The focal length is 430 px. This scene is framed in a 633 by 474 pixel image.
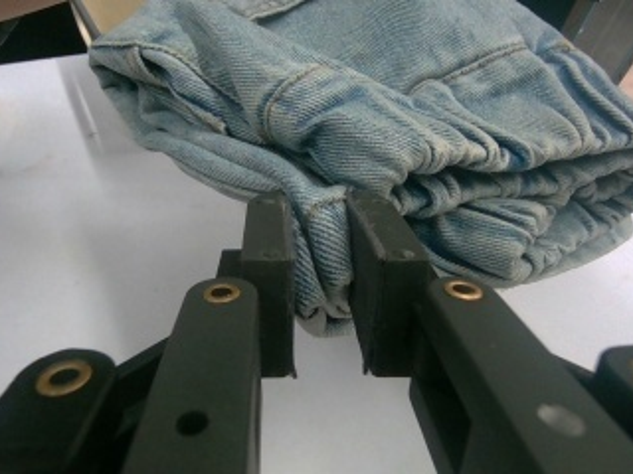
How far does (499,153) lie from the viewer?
0.12 m

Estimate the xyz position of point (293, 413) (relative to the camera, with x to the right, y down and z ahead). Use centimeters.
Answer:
(-1.2, 9.0, 21.8)

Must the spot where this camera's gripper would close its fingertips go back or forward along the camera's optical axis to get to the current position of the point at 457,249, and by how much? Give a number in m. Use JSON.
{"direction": "forward", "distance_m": 0.019}

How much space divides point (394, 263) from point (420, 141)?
1.67 inches

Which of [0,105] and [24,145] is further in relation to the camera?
[0,105]

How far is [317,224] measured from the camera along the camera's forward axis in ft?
0.34

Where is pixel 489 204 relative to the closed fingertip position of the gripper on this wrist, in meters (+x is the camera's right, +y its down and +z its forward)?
(0.051, -0.016, 0.019)

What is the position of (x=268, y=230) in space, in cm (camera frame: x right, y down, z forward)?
(-1.0, -0.1, 9.1)

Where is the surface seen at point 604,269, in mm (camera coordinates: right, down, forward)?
(200, 23, 313)

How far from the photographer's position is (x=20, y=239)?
0.890ft

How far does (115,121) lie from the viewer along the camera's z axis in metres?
0.37

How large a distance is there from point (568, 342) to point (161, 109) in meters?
0.26

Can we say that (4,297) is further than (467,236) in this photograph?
Yes

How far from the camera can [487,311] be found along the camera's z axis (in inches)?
2.81

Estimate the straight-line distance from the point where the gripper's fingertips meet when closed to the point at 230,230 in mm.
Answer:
197

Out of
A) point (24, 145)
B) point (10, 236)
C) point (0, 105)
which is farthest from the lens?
point (0, 105)

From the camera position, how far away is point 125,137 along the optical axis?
35.8 centimetres

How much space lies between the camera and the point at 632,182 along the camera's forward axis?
0.15 m

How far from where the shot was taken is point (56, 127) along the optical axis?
0.36 metres

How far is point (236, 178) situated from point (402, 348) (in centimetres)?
6.6

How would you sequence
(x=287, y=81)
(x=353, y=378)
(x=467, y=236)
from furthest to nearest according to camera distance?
(x=353, y=378) > (x=467, y=236) > (x=287, y=81)

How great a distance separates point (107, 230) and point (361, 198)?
23.7 cm

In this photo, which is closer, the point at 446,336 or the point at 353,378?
the point at 446,336

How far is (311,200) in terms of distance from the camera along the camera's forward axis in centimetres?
10.8

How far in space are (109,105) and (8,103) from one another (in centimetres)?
9.2

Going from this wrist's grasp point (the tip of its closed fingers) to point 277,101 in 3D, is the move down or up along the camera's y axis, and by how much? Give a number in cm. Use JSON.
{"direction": "up", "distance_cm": 4.1}

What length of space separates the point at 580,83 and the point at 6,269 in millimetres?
307
